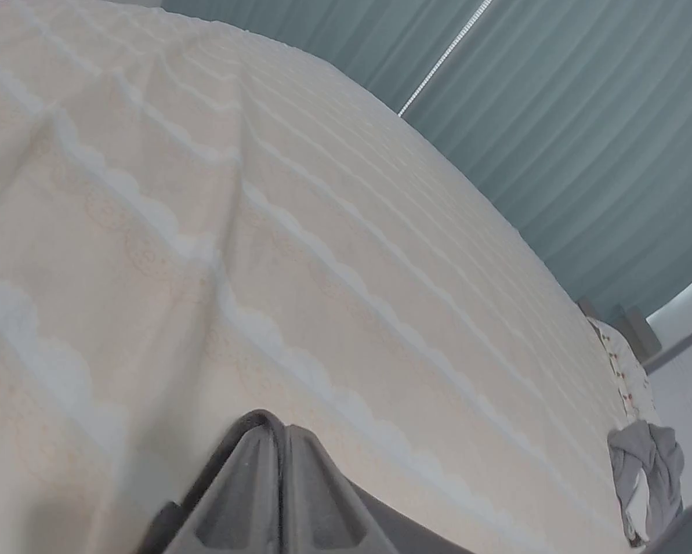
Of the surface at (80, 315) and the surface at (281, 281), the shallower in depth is the surface at (80, 315).
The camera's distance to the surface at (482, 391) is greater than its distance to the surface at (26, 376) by one hundred sixty-five millimetres.
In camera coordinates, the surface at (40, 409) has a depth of fifty-five millimetres.
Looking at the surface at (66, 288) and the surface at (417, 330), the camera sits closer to the surface at (66, 288).
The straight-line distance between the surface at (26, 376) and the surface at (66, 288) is thirty-five millimetres.
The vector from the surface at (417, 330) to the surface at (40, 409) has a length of two hundred five millimetres.
